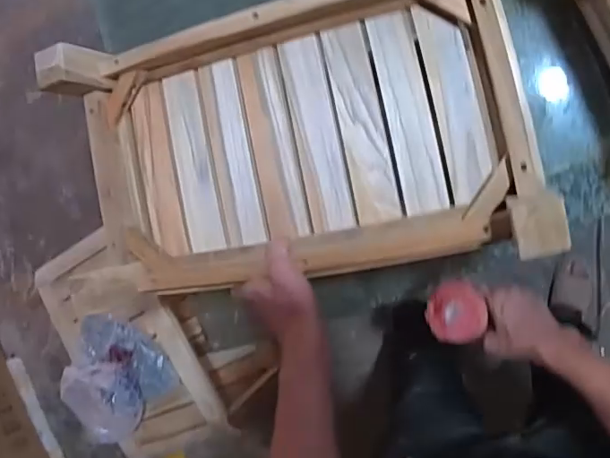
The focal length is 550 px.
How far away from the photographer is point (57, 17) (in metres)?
1.567

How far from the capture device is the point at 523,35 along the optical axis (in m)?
0.804

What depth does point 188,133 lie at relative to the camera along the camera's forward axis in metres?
0.626

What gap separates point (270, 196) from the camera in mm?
604

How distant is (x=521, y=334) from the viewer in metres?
0.574

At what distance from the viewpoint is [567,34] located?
0.767 metres

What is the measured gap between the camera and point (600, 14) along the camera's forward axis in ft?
2.343

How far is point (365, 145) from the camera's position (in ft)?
1.866

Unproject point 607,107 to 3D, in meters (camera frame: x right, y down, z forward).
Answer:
(0.479, -0.173, 0.760)

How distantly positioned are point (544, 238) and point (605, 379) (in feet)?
0.626

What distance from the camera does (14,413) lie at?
5.403ft

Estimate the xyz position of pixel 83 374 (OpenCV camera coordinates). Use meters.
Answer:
(-0.421, 0.296, 0.984)

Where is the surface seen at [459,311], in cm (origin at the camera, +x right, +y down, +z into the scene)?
(17.7, 9.9, 61.8)
